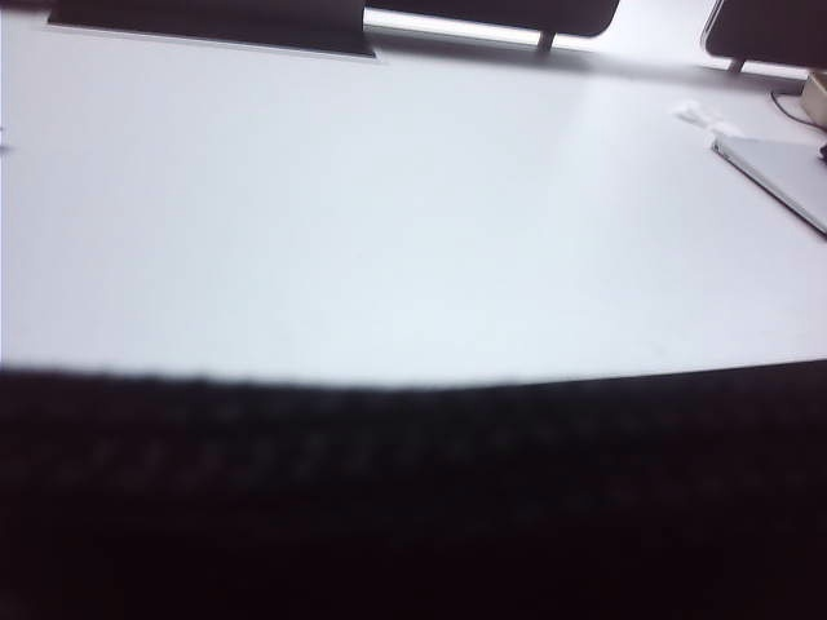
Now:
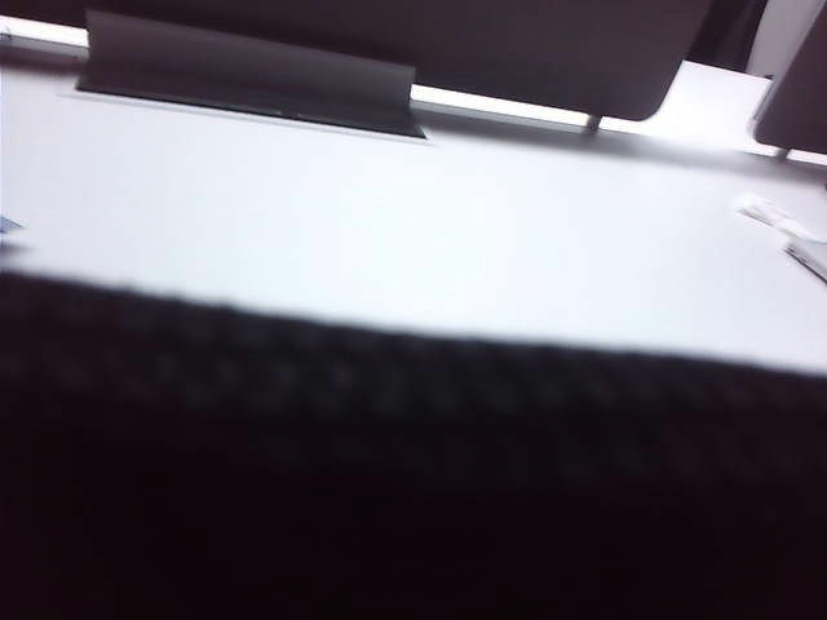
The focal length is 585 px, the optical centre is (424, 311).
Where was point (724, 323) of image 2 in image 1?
[633, 205]
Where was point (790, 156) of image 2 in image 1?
[744, 69]
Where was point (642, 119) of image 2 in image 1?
[594, 35]
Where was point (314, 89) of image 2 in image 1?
[272, 16]
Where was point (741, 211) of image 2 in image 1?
[677, 115]
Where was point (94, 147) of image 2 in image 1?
[70, 71]
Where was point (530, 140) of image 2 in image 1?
[482, 58]
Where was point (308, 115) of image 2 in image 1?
[265, 39]
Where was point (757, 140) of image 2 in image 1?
[709, 51]
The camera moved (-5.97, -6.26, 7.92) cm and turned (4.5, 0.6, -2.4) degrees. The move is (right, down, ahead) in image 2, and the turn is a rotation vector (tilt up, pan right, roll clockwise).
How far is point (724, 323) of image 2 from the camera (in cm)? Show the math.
Same point in image 1: (633, 205)
Lens distortion: small
Without the rotation = (633, 205) rotated by (-4.5, -0.6, 2.4) degrees = (627, 261)
Parallax in x = 627 − 724 = -97 px
Pixels from centre = 627 − 424 = 203 px
Depth = (focal length × move right − pixels from centre × move ahead) ÷ parallax = (585 × (-5.97) − 203 × 7.92) ÷ (-97) = (-3492.45 − 1607.76) ÷ (-97) = -5100.21 ÷ (-97) = 52.6 cm
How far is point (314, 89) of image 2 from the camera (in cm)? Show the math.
Same point in image 1: (272, 16)
Lens distortion: small
Without the rotation = (272, 16) rotated by (-4.5, -0.6, 2.4) degrees = (282, 65)
Parallax in x = 282 − 314 = -32 px
Pixels from centre = 282 − 424 = -142 px
Depth = (focal length × move right − pixels from centre × move ahead) ÷ parallax = (585 × (-5.97) − (-142) × 7.92) ÷ (-32) = (-3492.45 − (-1124.64)) ÷ (-32) = -2367.81 ÷ (-32) = 74.0 cm
